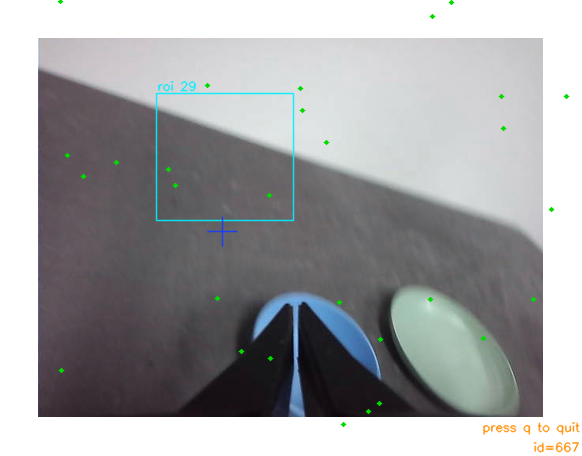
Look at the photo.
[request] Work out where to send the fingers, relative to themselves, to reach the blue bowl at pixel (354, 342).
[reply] To get to the blue bowl at pixel (354, 342): 6.2 centimeters right, 18.4 centimeters down and 21.9 centimeters forward.
